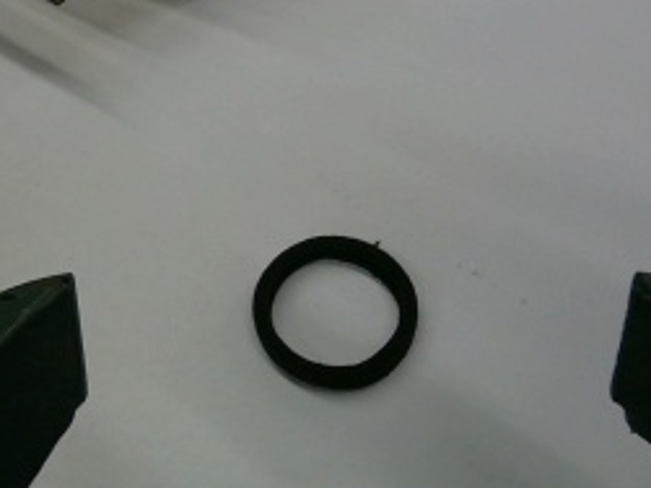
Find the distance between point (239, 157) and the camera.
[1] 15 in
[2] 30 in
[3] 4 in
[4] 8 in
[4] 8 in
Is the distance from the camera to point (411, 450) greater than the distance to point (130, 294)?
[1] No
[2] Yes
[1] No
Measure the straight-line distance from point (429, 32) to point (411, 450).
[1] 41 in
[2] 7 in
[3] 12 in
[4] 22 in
[2] 7 in
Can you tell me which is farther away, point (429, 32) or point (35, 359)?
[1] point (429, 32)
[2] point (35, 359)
[1] point (429, 32)
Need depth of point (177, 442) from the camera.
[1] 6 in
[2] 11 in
[1] 6 in
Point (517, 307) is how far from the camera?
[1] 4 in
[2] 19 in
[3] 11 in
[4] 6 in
[4] 6 in
